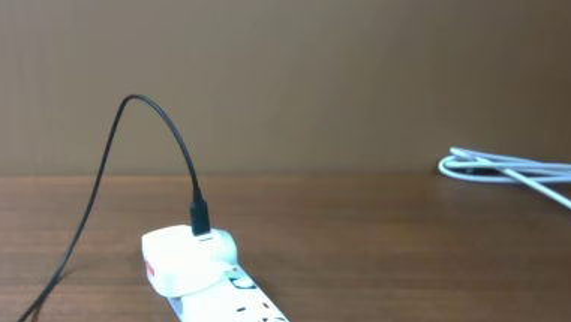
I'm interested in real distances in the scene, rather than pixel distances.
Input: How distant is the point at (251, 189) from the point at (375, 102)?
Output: About 194 mm.
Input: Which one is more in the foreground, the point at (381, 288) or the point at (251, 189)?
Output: The point at (381, 288).
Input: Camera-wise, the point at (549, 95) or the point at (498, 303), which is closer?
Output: The point at (498, 303).
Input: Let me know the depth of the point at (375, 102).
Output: About 633 mm.
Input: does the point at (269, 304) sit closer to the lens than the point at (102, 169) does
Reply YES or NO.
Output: YES.
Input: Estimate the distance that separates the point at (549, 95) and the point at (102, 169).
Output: About 587 mm.
